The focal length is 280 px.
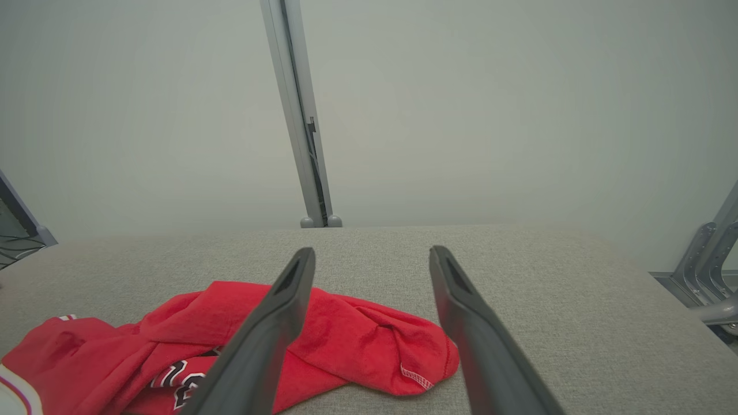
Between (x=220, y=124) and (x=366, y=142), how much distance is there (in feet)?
1.182

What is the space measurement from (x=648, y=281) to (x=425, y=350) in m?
0.318

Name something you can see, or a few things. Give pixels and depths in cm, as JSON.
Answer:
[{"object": "garment", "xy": [346, 340], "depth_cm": 23.5}]

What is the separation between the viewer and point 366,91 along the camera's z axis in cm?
62.0

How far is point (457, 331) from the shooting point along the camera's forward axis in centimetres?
7.8

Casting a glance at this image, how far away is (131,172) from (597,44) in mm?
1156

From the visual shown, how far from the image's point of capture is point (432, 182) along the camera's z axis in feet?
2.328

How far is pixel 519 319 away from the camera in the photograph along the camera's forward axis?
29.0 cm

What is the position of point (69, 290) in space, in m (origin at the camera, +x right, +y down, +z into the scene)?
(-0.423, 0.085, 0.384)

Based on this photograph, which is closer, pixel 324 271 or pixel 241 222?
pixel 324 271

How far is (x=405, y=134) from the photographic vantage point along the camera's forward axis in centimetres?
65.6

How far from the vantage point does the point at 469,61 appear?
563 mm

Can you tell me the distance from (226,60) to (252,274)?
1.675ft

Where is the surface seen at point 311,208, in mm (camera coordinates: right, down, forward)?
(-160, -61, 795)

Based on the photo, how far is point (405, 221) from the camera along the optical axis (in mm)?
773

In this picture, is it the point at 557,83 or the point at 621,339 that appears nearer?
the point at 621,339

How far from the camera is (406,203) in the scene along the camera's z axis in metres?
0.753

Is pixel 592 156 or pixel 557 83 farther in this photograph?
pixel 592 156
